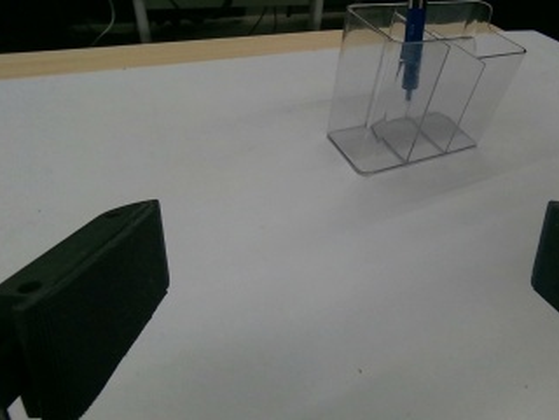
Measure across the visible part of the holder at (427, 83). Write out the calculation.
Real size ~ 13.4 cm
Edges: (334, 87), (507, 87)
Size in pixels = 507 - 334 = 173 px
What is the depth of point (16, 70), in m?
0.361
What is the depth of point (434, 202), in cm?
27.7
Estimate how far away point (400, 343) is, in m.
0.197
